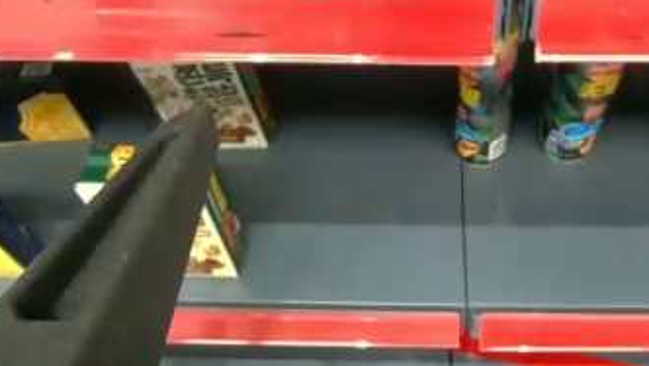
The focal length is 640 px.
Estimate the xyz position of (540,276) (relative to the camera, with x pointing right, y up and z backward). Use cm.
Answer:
(21.0, -9.2, -60.5)

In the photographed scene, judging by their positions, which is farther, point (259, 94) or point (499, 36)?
point (259, 94)

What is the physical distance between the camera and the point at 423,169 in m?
0.693

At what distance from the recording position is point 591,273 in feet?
1.960

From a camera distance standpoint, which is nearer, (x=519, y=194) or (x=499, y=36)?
(x=499, y=36)

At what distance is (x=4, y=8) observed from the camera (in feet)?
1.147

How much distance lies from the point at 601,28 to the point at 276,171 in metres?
0.466

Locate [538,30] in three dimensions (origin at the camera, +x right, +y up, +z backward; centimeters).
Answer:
(10.9, 7.8, -31.1)

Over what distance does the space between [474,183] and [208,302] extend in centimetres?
29.5

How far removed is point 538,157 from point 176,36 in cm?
45.7

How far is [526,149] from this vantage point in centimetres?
68.7

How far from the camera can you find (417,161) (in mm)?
701

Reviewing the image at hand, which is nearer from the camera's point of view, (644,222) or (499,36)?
(499,36)

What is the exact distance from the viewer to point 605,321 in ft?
1.904

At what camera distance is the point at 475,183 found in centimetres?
67.3

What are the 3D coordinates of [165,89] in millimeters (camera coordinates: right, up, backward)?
(-161, 98, -686)

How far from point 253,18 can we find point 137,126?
0.490m

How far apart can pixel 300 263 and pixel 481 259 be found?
182 mm

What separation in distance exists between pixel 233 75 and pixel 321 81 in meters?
0.155

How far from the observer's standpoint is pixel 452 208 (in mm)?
662

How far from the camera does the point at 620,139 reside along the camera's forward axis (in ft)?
2.214
